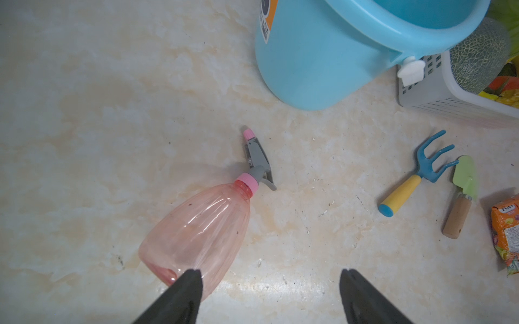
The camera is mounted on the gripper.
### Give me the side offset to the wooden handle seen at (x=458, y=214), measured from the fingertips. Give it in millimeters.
371 to the right

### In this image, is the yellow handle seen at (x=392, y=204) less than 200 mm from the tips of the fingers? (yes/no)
no

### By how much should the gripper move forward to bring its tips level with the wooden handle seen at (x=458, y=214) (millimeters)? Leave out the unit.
208

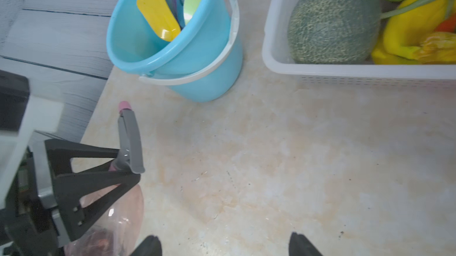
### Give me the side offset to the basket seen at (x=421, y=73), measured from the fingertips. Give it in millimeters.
191 to the right

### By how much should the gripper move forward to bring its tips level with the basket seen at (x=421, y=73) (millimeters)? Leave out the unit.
133

